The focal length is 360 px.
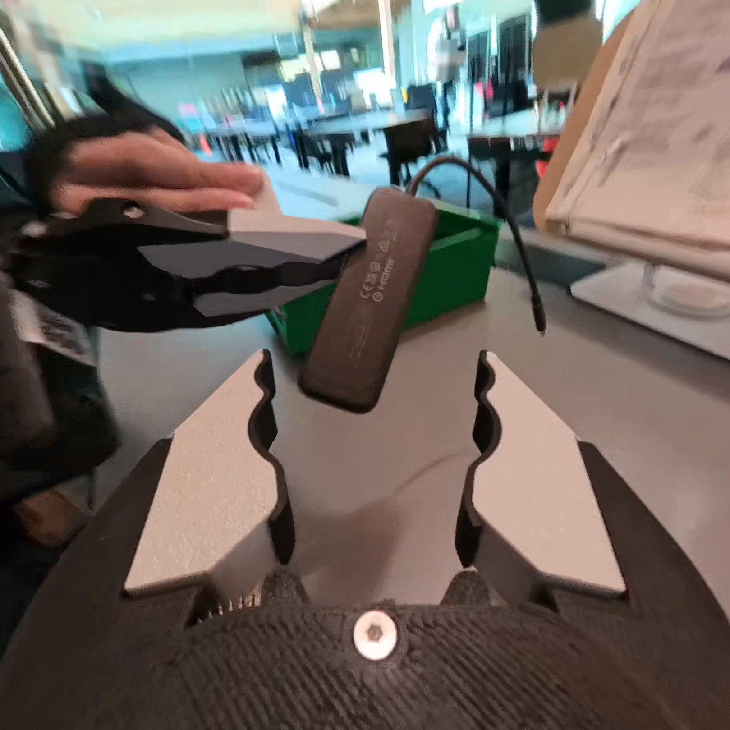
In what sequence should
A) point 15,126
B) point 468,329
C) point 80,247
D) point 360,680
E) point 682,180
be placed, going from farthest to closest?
point 15,126
point 468,329
point 682,180
point 80,247
point 360,680

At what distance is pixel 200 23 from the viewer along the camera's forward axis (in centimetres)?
500.0

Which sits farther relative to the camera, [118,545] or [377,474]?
[377,474]

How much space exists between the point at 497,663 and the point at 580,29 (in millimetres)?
2163

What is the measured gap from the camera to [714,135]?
31.4 cm

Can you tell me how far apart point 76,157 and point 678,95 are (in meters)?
0.475

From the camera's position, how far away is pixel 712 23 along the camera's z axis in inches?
12.69

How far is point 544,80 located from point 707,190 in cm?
190.4

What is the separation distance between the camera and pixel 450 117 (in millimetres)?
4964

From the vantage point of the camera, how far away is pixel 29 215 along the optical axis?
0.229m

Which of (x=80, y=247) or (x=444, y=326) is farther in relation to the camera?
(x=444, y=326)

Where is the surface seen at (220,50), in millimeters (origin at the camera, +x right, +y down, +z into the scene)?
(-1937, -4217, 5216)

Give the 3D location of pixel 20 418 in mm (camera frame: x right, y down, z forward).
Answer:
(-138, 23, 150)

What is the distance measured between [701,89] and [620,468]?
1.121ft

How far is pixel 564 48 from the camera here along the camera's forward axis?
1579 mm

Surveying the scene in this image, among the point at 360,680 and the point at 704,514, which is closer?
the point at 360,680

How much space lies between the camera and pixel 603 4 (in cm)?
510.0

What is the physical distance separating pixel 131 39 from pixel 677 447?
6.923 meters

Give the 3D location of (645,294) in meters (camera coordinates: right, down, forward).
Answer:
(0.357, -0.087, 0.456)

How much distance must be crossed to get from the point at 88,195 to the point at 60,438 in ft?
0.353

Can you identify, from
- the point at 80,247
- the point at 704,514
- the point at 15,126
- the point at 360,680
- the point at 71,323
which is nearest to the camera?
the point at 360,680

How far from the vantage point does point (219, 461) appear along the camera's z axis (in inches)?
3.20

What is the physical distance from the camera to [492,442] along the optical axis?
0.093m
